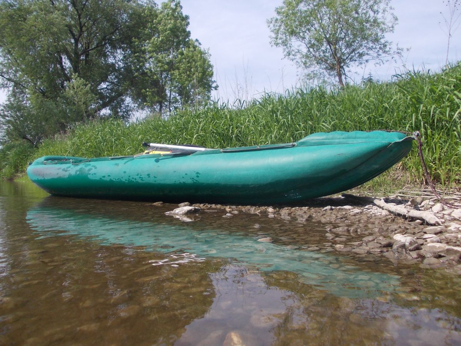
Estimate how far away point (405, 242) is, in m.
1.911
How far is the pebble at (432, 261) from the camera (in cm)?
169.8
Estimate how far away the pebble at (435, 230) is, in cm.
216.8
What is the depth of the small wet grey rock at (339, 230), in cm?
244.1
